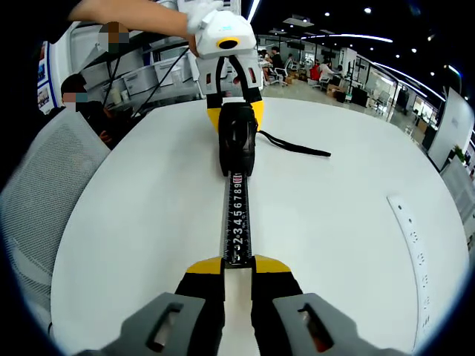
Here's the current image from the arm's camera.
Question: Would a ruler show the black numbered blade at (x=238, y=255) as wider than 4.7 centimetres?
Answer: No.

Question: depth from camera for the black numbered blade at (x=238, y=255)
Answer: About 4.6 inches.

